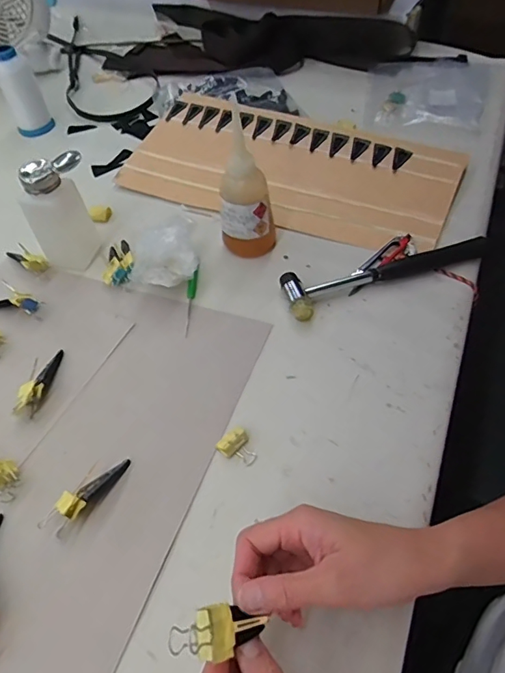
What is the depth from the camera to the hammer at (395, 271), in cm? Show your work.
Edges: (289, 308), (485, 238)
Actual size parallel to the image plane ≈ 24.3 cm
Size in pixels = √((485 − 289)² + (308 − 238)²) = 208 px
Focal length ≈ 480 px
Distance = focal length × actual size / size in pixels = 480 × 24.3 / 208 = 56.1 cm
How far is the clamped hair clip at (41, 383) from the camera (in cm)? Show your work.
Edges: (60, 350), (22, 412)
Actual size parallel to the image plane ≈ 7.4 cm
Size in pixels = √((60 − 22)² + (412 − 350)²) = 73 px
Distance = focal length × actual size / size in pixels = 480 × 7.4 / 73 = 48.7 cm
